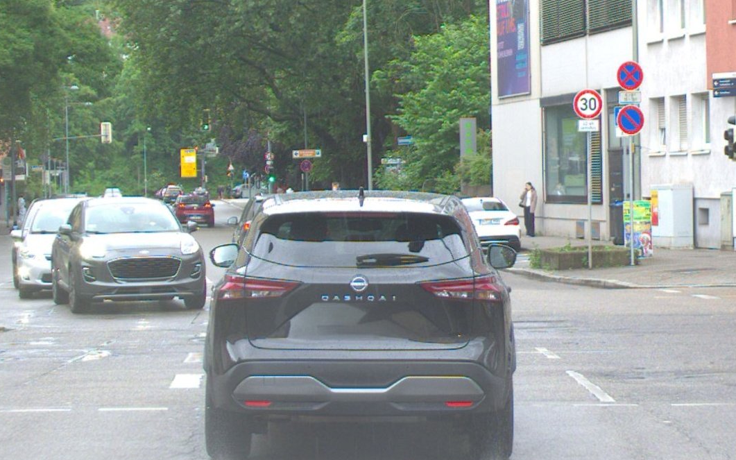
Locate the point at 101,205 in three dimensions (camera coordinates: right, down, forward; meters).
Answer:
(-3.73, -0.34, 33.34)

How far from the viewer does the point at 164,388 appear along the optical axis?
770 inches

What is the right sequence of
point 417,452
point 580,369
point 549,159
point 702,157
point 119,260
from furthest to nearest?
point 549,159 → point 702,157 → point 119,260 → point 580,369 → point 417,452

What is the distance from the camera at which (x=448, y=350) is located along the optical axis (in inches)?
513

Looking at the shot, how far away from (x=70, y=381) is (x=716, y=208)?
36367mm

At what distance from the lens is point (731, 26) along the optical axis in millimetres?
52588

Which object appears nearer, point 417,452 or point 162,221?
point 417,452

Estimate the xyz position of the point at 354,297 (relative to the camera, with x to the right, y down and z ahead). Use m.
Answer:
(-0.08, 0.37, 13.06)

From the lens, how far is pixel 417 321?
1294cm

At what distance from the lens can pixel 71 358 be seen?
2346 cm

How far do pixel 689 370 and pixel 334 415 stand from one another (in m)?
8.50

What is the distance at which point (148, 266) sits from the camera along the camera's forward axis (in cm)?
3144

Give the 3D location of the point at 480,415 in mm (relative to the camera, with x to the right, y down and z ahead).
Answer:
(619, 1009, 13032)

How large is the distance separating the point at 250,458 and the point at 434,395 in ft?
3.83

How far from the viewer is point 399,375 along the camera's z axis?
511 inches

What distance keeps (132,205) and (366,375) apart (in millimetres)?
20899

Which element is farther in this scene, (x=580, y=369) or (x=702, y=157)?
(x=702, y=157)

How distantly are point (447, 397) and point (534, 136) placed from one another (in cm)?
6050

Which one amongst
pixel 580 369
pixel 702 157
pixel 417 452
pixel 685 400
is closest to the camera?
pixel 417 452

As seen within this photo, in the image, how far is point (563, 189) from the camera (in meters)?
69.7

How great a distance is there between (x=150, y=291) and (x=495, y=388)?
1899cm

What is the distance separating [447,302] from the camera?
12.9 m

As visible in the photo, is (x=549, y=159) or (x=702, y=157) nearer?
(x=702, y=157)
